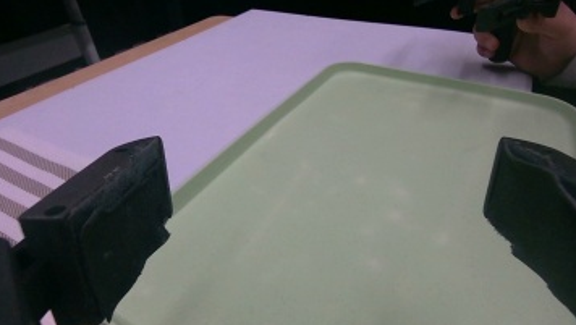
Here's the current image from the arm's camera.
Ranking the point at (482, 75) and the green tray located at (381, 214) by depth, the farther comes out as the point at (482, 75).
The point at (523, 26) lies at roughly 37.7 centimeters from the camera.
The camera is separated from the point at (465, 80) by 42.6 centimeters.
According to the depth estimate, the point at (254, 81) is 44.3 centimeters from the camera.
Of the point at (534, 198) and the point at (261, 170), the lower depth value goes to the point at (534, 198).
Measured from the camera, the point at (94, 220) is 6.6 centimeters away.
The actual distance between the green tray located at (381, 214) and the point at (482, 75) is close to 30.1 centimeters.
